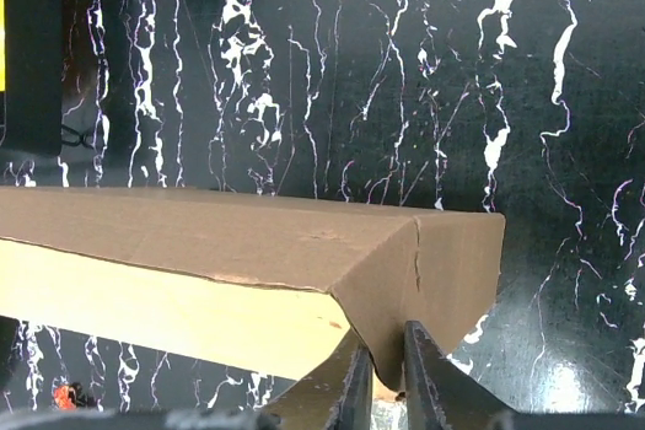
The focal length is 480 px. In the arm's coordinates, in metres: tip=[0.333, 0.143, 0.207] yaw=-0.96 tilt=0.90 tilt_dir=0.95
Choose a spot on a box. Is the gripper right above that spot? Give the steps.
Box: pixel (247, 281)
Going straight down, the gripper lands at: (398, 323)
Gap right in the picture ≈ -0.035 m
Gap up in the picture ≈ 0.015 m
Picture right, in the arm's axes = (cos(yaw), sin(yaw)) = (cos(-0.96), sin(-0.96)) = (0.574, -0.819)
Picture up, in the arm's axes = (-sin(yaw), cos(yaw)) = (0.819, 0.574)
Move = gap right · picture right + gap up · picture up = -0.035 · (0.574, -0.819) + 0.015 · (0.819, 0.574) = (-0.008, 0.037) m
Target = tip + move = (0.333, 0.143) + (-0.008, 0.037) = (0.325, 0.180) m
Length of the move = √((-0.008)² + 0.037²) = 0.038 m
Lined up (within 0.02 m)? 0.038 ≥ 0.02, so no
